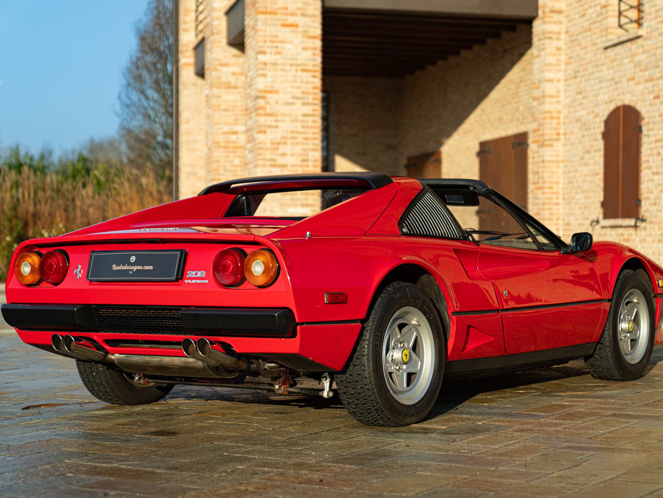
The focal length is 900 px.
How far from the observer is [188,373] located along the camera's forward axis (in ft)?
14.1

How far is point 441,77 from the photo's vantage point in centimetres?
2071

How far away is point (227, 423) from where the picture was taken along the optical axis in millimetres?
4680

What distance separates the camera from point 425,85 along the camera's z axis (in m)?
21.8

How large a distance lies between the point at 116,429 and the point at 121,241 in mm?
978

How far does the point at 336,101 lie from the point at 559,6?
9.18 meters

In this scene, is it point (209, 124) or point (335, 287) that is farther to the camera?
point (209, 124)

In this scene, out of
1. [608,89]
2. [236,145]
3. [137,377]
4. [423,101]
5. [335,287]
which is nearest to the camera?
[335,287]

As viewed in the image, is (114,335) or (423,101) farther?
(423,101)

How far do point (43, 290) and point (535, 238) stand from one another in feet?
9.67

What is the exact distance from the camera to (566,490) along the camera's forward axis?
326 cm

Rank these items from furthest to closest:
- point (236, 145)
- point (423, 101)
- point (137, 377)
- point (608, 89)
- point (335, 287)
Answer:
1. point (423, 101)
2. point (236, 145)
3. point (608, 89)
4. point (137, 377)
5. point (335, 287)

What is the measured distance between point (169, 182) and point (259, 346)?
1967 cm

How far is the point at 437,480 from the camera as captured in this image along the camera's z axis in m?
3.41

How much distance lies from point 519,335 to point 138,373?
83.4 inches

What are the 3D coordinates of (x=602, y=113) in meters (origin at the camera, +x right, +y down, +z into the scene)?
(4.23, -2.12, 14.01)

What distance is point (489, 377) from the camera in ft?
20.8

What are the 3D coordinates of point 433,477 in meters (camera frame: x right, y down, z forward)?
(0.39, 0.88, 3.45)

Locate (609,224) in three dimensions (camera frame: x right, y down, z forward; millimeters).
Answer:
(4265, -372, 13751)

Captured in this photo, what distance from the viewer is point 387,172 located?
23.5 meters

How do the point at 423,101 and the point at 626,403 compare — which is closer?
the point at 626,403

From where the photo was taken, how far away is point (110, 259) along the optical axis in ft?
14.2

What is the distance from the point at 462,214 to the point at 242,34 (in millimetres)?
6223
